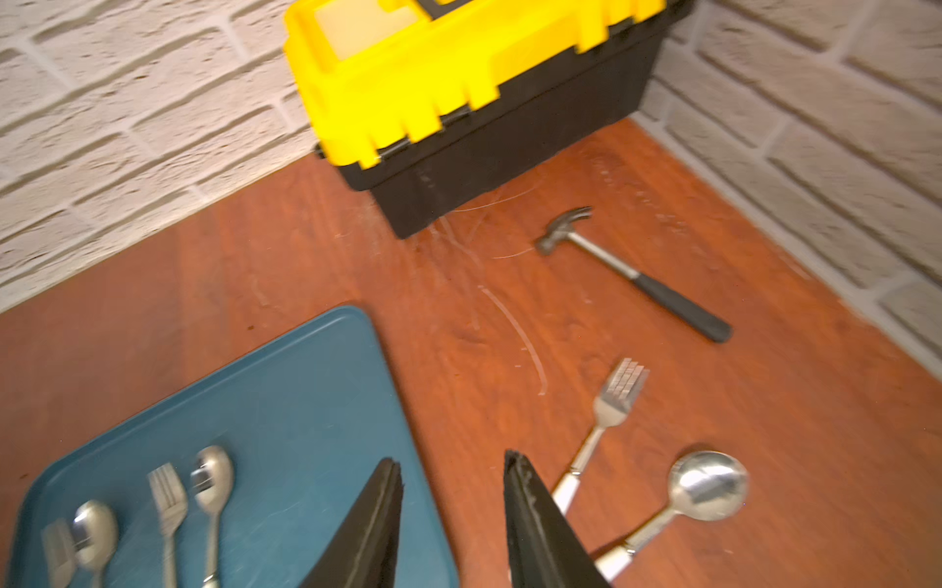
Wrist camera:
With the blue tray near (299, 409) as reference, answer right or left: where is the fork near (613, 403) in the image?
right
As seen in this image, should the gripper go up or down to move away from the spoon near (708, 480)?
up
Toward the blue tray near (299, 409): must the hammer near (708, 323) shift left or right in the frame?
left
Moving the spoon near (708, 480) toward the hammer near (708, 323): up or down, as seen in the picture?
up
